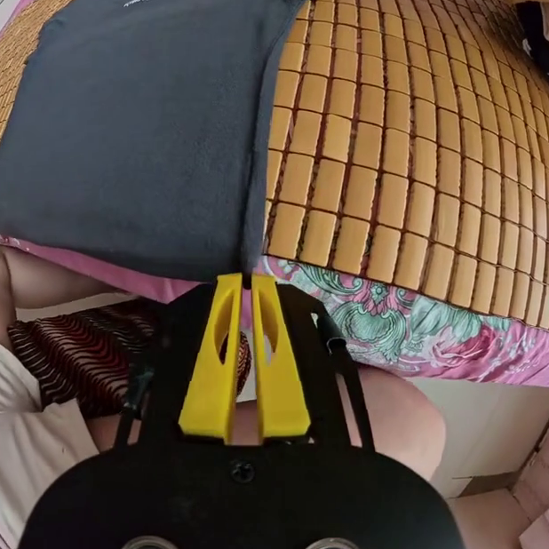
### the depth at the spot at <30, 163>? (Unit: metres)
0.185 m

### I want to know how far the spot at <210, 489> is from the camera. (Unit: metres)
0.039 m

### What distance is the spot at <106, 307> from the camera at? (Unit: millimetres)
403 mm

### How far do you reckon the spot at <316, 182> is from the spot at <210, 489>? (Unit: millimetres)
174 mm

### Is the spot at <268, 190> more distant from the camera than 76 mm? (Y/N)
Y

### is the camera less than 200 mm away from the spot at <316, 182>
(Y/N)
Y

